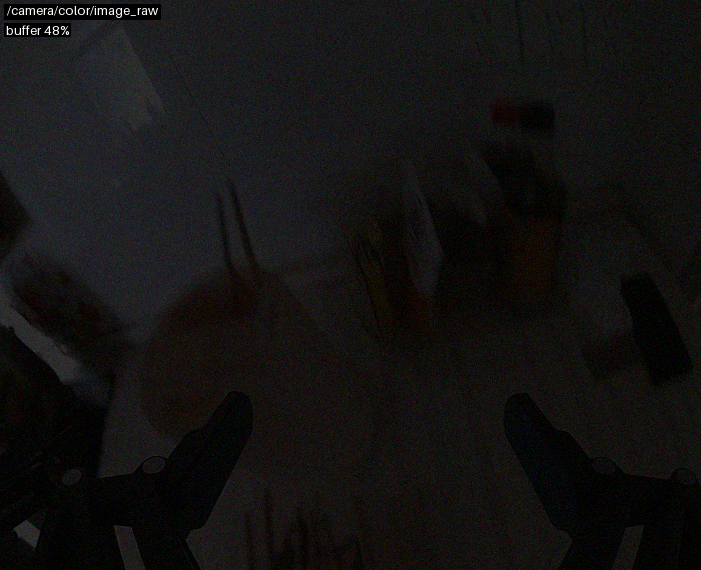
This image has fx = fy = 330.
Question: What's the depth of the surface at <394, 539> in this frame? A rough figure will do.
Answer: 0.25 m.

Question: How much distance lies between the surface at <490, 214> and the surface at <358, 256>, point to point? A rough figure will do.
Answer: 0.14 m.

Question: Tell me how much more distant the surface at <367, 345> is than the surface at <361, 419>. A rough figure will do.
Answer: 0.11 m.

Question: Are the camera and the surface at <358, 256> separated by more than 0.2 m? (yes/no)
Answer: Yes.

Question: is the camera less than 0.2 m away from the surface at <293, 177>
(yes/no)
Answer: No.

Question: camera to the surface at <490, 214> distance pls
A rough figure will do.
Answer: 0.30 m.

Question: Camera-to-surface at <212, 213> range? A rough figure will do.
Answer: 0.39 m.

